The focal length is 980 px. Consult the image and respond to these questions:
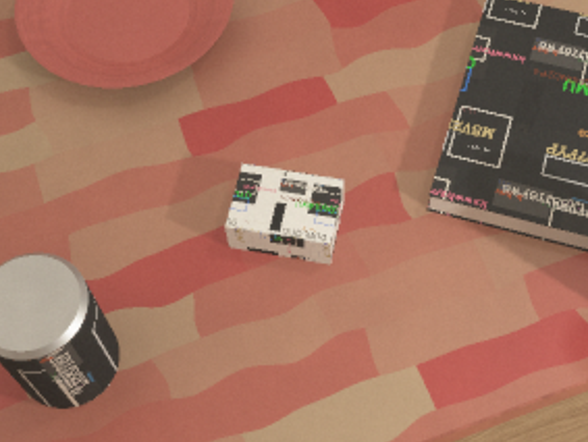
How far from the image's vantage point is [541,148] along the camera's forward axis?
0.759 m

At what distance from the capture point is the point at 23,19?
0.843 m

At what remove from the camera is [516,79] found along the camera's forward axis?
2.592 feet

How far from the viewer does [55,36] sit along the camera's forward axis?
0.848 meters

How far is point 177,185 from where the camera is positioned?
2.572 feet

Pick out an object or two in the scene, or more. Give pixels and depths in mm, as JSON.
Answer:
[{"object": "plate", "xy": [123, 3], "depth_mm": 869}, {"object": "box", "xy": [285, 212], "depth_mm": 728}, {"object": "can", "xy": [46, 328], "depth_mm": 612}]

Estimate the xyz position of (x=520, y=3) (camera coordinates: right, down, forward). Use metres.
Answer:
(0.193, -0.185, 0.827)

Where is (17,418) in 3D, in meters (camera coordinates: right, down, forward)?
(-0.197, 0.141, 0.699)

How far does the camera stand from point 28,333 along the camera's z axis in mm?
611

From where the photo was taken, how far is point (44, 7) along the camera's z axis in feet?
2.820

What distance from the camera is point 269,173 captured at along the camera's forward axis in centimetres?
74.4
